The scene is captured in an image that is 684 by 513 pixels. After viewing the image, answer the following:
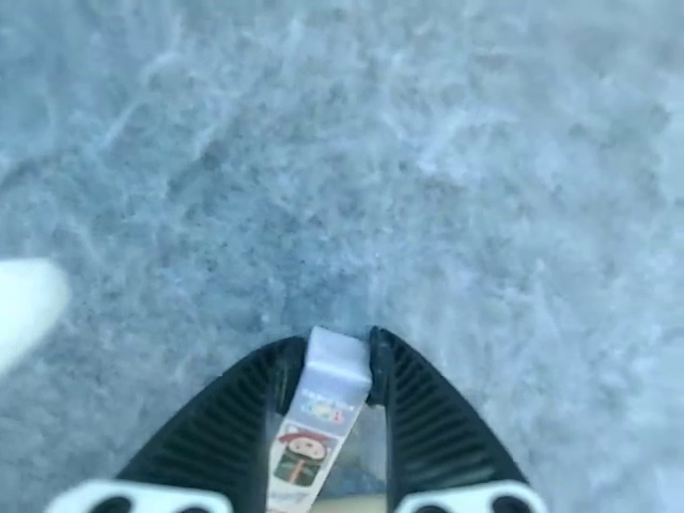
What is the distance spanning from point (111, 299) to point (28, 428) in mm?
54

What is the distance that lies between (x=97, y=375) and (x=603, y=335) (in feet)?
0.436

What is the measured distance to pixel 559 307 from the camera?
0.393ft

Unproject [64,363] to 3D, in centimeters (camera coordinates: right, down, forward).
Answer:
(-7.7, 2.8, 12.8)

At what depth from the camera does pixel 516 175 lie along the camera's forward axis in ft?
0.349

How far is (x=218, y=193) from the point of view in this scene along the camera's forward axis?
10.9cm

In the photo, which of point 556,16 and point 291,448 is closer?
point 556,16

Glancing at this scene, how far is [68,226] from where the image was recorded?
112 mm

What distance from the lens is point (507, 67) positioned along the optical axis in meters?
0.098

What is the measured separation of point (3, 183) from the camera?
10.8 centimetres

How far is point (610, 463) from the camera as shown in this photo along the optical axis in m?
0.142

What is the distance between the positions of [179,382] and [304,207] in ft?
0.200

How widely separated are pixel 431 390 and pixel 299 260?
42 millimetres

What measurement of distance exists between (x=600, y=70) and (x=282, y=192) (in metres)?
0.071

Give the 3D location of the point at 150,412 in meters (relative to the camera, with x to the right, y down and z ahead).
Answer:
(-0.057, 0.043, 0.135)

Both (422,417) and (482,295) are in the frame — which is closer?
(422,417)

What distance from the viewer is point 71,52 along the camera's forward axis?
9.7 centimetres

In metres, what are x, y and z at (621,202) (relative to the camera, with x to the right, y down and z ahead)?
(0.060, -0.012, 0.109)

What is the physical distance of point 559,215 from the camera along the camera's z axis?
0.110 m

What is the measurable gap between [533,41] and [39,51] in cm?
9.9

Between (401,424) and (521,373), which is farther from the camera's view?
(521,373)
